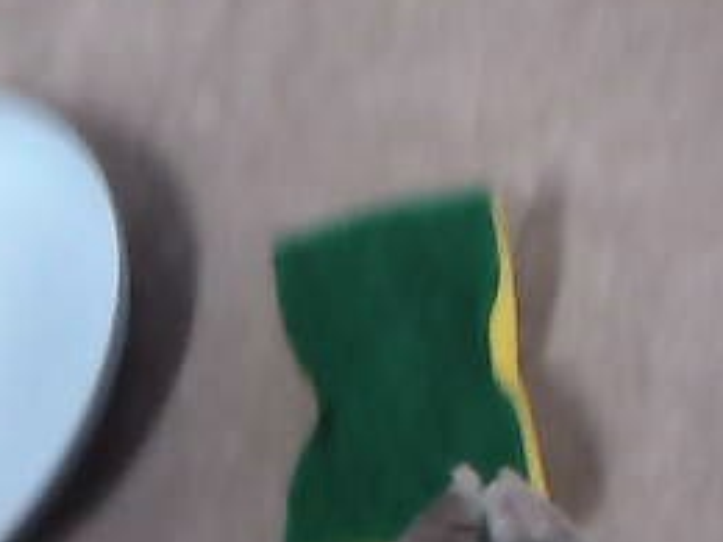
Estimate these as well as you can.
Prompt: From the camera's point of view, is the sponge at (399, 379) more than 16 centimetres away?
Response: yes

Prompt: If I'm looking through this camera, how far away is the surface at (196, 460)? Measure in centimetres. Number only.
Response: 38.2

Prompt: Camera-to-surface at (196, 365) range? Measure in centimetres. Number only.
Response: 39.7

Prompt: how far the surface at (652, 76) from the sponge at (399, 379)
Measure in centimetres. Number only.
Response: 12.6

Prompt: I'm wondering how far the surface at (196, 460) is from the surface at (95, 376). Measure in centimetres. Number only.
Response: 3.8

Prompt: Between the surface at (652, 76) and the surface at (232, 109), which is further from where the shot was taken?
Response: surface at (232, 109)

